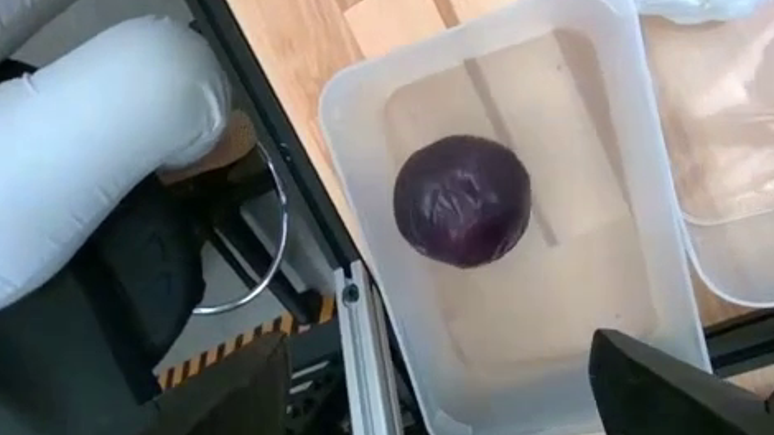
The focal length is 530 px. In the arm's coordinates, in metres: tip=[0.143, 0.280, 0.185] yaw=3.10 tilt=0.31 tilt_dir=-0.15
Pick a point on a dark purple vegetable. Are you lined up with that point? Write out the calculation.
Dark purple vegetable: pixel (463, 185)
Going straight down, the gripper lands at: (510, 209)
Error right in the image: about -0.021 m
Error up in the image: about 0.010 m
Image right, in the arm's axes = (cos(yaw), sin(yaw)) = (cos(3.10), sin(3.10)) = (-0.999, 0.042)
Image up, in the arm's axes = (-sin(yaw), cos(yaw)) = (-0.042, -0.999)
Move = error right * image right + error up * image up = -0.021 * (-0.999, 0.042) + 0.010 * (-0.042, -0.999) = (0.021, -0.011) m
Goal = tip + move = (0.143, 0.280) + (0.021, -0.011) = (0.164, 0.269) m
Distance to move = sqrt(0.021^2 + (-0.011)^2) = 0.024 m
Lined up (within 0.02 m)? 0.024 >= 0.02, so no
